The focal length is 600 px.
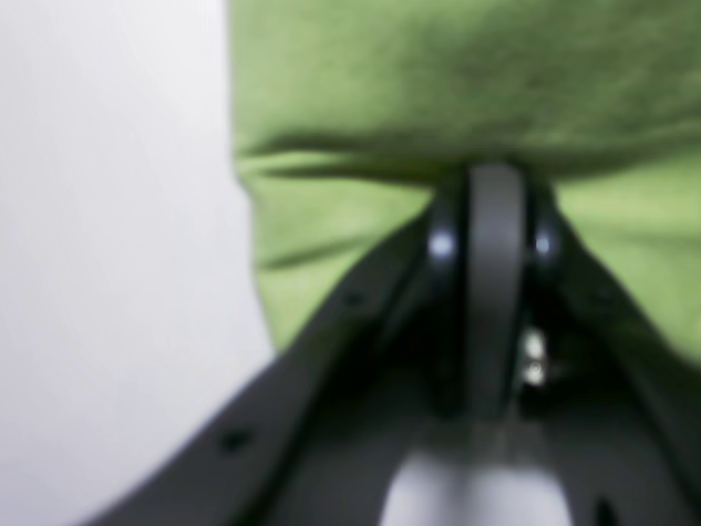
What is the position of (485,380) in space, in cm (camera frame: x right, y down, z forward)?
(2.3, 2.0, 10.0)

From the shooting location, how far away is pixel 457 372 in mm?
103

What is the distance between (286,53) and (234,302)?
0.171 feet

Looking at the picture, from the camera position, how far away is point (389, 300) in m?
0.088

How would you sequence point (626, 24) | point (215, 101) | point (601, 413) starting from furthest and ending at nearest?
point (215, 101)
point (626, 24)
point (601, 413)

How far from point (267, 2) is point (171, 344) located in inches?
2.87

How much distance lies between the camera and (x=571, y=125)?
103 millimetres

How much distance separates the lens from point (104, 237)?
14.1 centimetres

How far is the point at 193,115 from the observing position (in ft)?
0.432

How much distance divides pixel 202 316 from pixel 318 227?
3.6cm

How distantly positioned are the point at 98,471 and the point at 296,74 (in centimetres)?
9.9

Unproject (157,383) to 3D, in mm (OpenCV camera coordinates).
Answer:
(-40, 26, 141)

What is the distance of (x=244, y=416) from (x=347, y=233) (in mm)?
53

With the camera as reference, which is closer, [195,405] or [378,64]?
[378,64]

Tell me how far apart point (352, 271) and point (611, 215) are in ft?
0.170

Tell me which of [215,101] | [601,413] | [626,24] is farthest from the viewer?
[215,101]

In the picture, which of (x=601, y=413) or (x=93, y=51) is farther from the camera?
(x=93, y=51)

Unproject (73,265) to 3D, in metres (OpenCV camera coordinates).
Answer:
(-0.057, 0.000, 0.143)

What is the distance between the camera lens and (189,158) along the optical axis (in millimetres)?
133

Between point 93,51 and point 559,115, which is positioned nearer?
point 559,115

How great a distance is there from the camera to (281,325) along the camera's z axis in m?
0.121

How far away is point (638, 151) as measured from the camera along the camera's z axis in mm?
104

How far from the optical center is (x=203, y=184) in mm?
133
